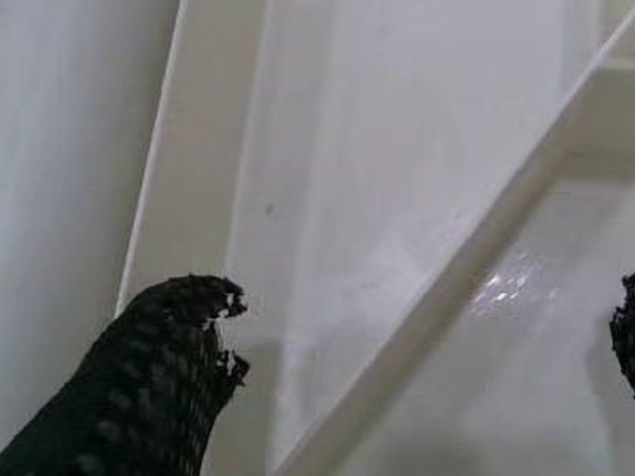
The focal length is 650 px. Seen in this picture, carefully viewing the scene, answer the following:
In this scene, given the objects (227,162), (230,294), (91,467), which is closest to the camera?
(91,467)

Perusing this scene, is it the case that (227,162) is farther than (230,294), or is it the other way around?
(227,162)

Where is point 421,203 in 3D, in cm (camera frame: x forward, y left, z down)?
(12.7, -2.0, -0.7)

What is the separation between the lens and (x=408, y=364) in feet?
0.384

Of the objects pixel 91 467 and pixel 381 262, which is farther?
pixel 381 262

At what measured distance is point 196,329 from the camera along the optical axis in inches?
3.47

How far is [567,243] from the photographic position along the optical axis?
0.117 m

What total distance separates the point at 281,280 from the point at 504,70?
0.061 metres

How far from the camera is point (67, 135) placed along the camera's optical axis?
4.75 inches

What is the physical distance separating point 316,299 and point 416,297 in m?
0.020

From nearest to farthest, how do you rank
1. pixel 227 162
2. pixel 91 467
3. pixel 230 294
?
pixel 91 467 < pixel 230 294 < pixel 227 162

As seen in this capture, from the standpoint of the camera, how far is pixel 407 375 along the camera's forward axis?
0.383 ft

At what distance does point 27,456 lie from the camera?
0.202 ft

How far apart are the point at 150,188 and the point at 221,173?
21 millimetres

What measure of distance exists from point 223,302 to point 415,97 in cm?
6.3

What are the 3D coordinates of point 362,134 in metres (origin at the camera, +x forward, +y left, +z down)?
(0.135, -0.009, -0.021)

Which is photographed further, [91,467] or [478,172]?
[478,172]

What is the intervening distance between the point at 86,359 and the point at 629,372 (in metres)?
0.075

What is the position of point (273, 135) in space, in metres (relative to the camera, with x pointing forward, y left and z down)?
(0.140, 0.009, -0.021)

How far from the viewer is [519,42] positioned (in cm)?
13.1

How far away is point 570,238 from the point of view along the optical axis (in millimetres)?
117

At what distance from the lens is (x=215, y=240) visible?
13.0 cm

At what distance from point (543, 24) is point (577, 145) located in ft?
0.090
